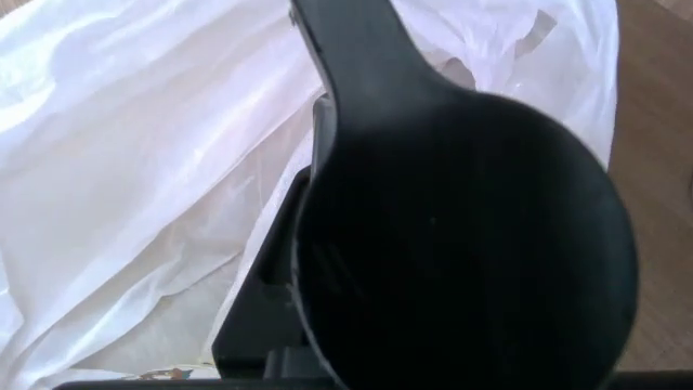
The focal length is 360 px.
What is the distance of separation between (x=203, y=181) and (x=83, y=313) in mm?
92

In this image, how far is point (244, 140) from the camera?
7.45 inches

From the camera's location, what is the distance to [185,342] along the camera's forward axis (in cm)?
18.9

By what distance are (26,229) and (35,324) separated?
0.052 meters

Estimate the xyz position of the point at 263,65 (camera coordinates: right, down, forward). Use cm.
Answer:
(-4.0, -6.4, 17.7)

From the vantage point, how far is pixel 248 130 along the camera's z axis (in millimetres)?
188

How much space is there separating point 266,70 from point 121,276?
0.435 ft

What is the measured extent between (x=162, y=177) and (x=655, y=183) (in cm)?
27.7

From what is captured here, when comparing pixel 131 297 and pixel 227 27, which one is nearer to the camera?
pixel 227 27

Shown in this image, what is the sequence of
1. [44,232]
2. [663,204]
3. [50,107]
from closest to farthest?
[50,107], [44,232], [663,204]

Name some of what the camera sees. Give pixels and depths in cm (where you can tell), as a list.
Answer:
- dark packet (260,314)
- bag (129,161): 16.7 cm

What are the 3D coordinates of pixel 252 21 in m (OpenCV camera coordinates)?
(-0.042, -0.079, 0.161)

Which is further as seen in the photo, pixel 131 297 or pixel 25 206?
pixel 131 297

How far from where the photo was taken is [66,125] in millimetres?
144

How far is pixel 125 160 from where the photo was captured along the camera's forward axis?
6.51 inches

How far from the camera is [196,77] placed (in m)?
0.162

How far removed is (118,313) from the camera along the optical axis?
18.7 centimetres

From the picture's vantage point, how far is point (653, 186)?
205mm
